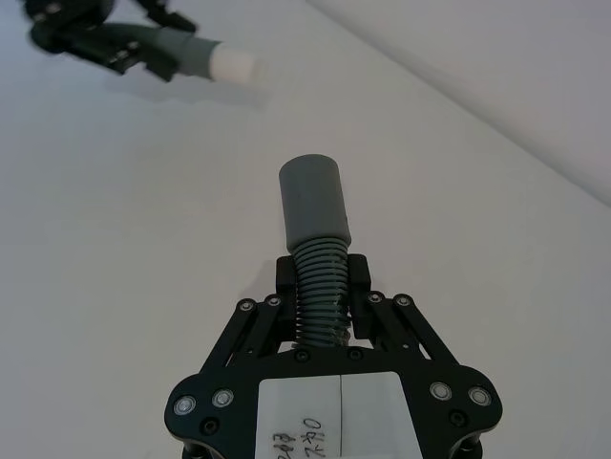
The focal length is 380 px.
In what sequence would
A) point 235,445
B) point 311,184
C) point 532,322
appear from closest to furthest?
1. point 235,445
2. point 311,184
3. point 532,322

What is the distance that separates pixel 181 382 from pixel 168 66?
19.0cm

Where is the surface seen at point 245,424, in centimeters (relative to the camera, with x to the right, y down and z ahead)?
(-1.6, 4.9, 9.4)

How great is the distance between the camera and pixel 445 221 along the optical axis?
258mm

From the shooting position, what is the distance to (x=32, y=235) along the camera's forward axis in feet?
0.781

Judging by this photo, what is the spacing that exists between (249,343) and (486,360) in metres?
0.155

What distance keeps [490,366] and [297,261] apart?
0.140 metres

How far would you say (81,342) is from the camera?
0.212 meters

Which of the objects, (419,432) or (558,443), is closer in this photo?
(419,432)

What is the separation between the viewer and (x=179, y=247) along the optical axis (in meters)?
0.241

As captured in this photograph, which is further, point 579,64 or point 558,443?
point 579,64

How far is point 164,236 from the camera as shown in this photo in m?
0.243

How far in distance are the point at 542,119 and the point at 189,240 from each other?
292 millimetres

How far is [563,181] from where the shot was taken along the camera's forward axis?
0.912 feet

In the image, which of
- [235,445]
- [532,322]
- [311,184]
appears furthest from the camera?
[532,322]

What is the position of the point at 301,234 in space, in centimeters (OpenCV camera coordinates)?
(-0.3, 0.2, 15.9)

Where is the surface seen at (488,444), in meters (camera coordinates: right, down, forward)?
(0.096, 0.114, 0.198)

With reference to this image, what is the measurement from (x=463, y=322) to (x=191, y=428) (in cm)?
18.2

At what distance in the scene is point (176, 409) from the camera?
0.329ft

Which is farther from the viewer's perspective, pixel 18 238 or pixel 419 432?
pixel 18 238

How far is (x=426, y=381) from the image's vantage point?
0.105m

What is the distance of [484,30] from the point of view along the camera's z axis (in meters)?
0.296
